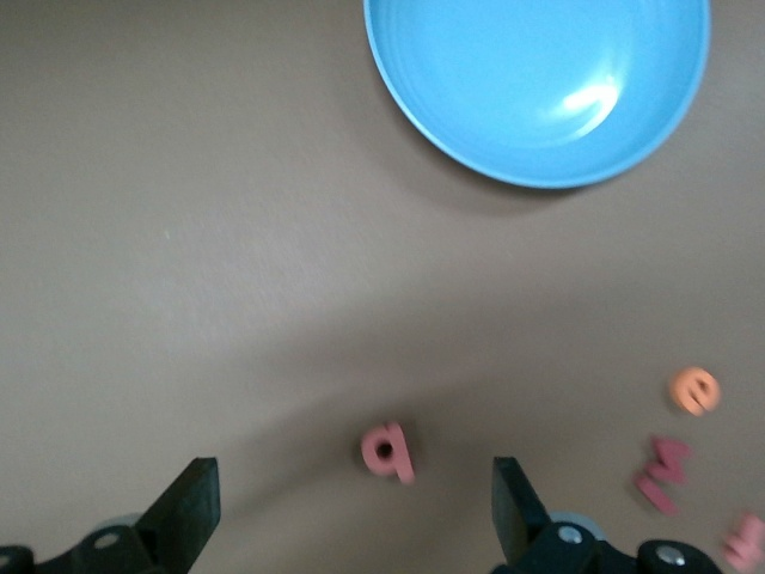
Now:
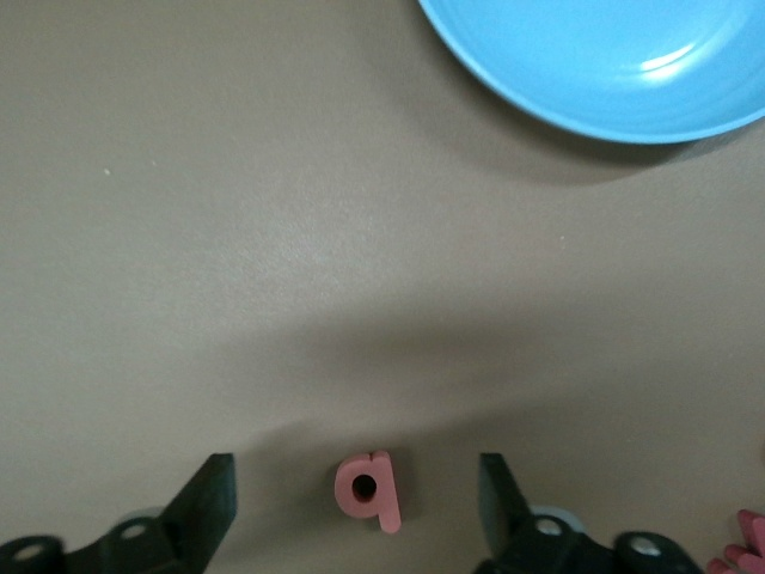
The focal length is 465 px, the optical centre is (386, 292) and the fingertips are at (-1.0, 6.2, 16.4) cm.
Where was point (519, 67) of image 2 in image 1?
[468, 135]
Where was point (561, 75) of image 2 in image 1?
[499, 139]
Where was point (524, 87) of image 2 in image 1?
[472, 150]
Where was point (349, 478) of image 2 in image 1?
[372, 445]
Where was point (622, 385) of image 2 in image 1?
[564, 357]
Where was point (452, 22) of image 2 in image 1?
[414, 102]
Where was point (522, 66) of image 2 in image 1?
[470, 134]
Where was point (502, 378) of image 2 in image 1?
[476, 358]
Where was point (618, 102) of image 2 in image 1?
[541, 154]
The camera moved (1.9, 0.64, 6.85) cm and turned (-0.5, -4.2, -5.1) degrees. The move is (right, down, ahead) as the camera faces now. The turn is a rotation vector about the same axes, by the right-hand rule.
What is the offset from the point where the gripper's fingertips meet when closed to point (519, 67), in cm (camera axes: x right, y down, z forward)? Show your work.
In image 1: (468, 135)
Lens distortion: small
Corrected for the turn = (468, 135) rotated by (0.5, 4.2, 5.1) degrees = (518, 137)
Shift in y = 137 − 67 = 70 px
Pixels from centre = 137 − 292 = -155 px
Depth = (focal length × move down − pixels from centre × move ahead) / shift = (465 × 0.64 − (-155) × 6.85) / 70 = (297.6 − (-1061.75)) / 70 = 1359.35 / 70 = 19.4 cm
Right of the camera = (x − centre x) × depth / focal length = (519 − 386) × 19.4 / 465 = 5.5 cm
Down from the camera = (y − centre y) × depth / focal length = (67 − 292) × 19.4 / 465 = -9.4 cm
From the fingertips = (right, down, depth) − fingertips = (5.5, -9.4, 19.4) − (-1.0, 6.2, 16.4) = (6.5, -15.6, 3.0) cm
Between the fingers? no
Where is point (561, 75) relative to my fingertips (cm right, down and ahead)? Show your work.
In image 1: (499, 139)
Lens distortion: small
Corrected for the turn = (499, 139) rotated by (0.5, 4.2, 5.1) degrees = (550, 144)
Shift in y = 144 − 75 = 69 px
Pixels from centre = 144 − 292 = -148 px
Depth = (focal length × move down − pixels from centre × move ahead) / shift = (465 × 0.64 − (-148) × 6.85) / 69 = (297.6 − (-1013.8)) / 69 = 1311.4 / 69 = 19.0 cm
Right of the camera = (x − centre x) × depth / focal length = (561 − 386) × 19.0 / 465 = 7.2 cm
Down from the camera = (y − centre y) × depth / focal length = (75 − 292) × 19.0 / 465 = -8.9 cm
From the fingertips = (right, down, depth) − fingertips = (7.2, -8.9, 19.0) − (-1.0, 6.2, 16.4) = (8.2, -15.1, 2.6) cm
Between the fingers? no
